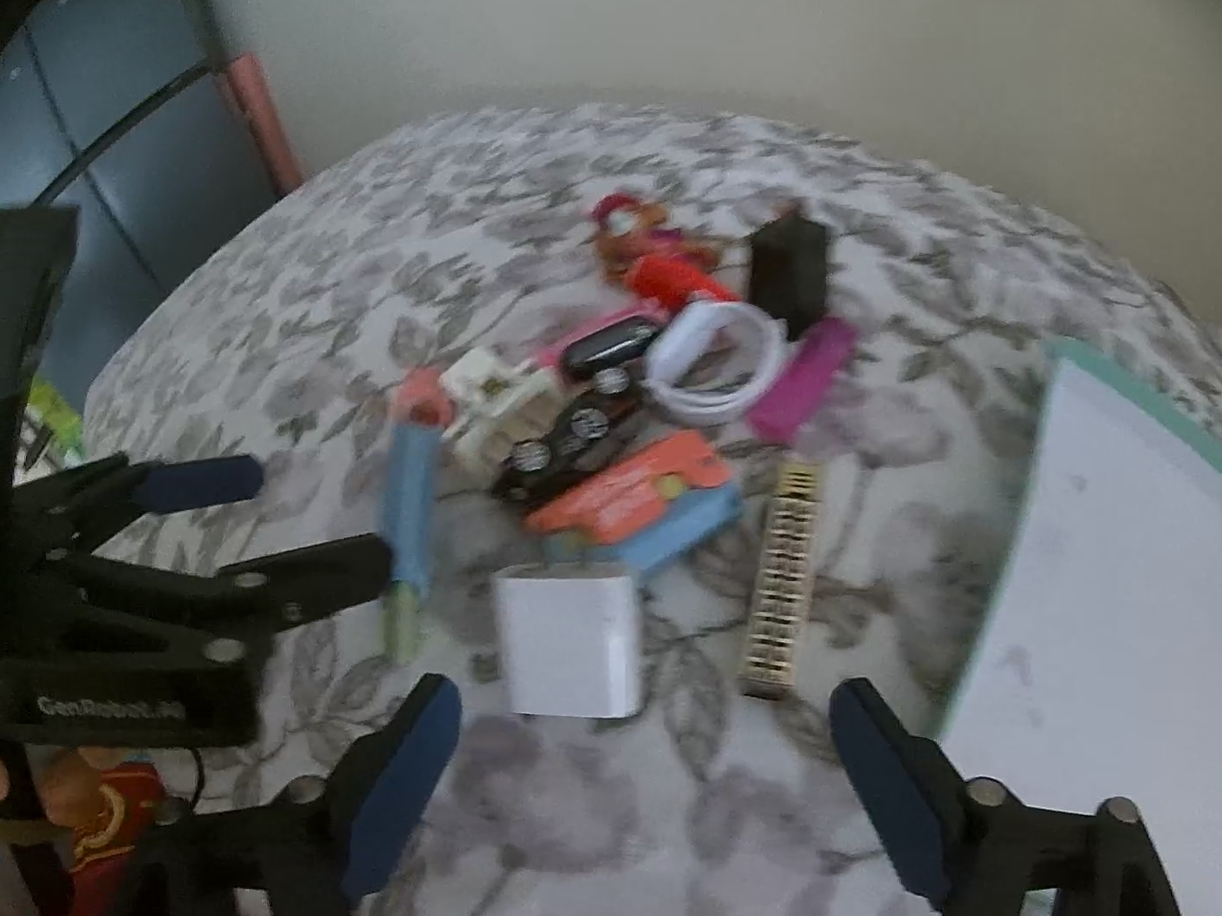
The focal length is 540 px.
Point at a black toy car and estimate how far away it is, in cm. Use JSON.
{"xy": [584, 436], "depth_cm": 18.9}
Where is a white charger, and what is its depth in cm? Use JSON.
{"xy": [565, 620], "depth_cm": 14.4}
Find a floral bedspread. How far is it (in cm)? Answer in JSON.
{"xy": [676, 876], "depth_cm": 13.7}
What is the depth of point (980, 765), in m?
0.137
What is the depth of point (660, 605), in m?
0.183
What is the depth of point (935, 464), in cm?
19.5
